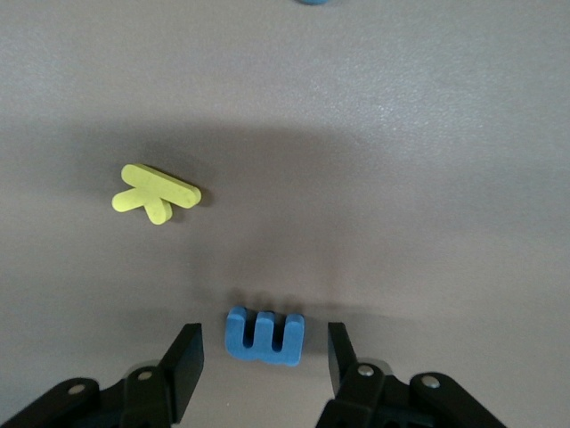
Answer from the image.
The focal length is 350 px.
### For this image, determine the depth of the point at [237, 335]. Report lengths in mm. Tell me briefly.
Around 160 mm.

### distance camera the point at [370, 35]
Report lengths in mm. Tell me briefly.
Around 135 mm.

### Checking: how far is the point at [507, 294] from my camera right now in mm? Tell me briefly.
It's 156 mm away.

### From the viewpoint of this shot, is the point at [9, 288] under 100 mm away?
No

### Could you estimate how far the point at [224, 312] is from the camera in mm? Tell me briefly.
I'd say 166 mm.

